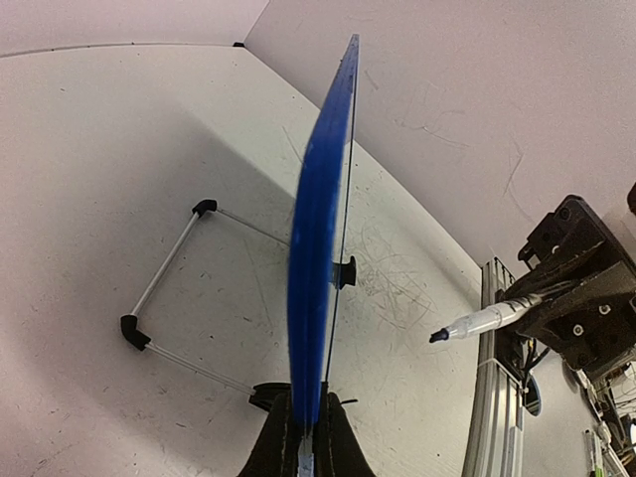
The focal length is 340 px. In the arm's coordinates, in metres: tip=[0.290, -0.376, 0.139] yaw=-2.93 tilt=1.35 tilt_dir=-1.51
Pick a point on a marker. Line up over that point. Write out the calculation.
Marker: pixel (498, 315)
Going straight down, the gripper lands at: (190, 456)
Gap right in the image ≈ 0.059 m
Gap up in the image ≈ 0.028 m
Image right, in the arm's axes = (cos(yaw), sin(yaw)) = (cos(-2.93), sin(-2.93)) = (-0.978, -0.210)
Image up, in the arm's axes = (-sin(yaw), cos(yaw)) = (0.210, -0.978)
Move = gap right × image right + gap up × image up = 0.059 × (-0.978, -0.210) + 0.028 × (0.210, -0.978) = (-0.052, -0.040) m
New position = tip + move = (0.290, -0.376) + (-0.052, -0.040) = (0.238, -0.416) m
Distance to move = √((-0.052)² + (-0.040)²) = 0.066 m
Already lined up (within 0.02 m)? 0.066 ≥ 0.02, so no
